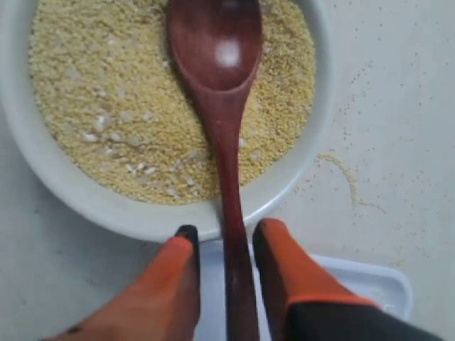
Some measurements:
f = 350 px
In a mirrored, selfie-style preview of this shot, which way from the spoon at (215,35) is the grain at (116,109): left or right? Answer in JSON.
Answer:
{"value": "right"}
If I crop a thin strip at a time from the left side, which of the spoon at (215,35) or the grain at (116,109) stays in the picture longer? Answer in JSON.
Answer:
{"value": "the spoon"}
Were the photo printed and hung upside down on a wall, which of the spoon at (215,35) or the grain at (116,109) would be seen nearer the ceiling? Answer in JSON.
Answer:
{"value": "the grain"}
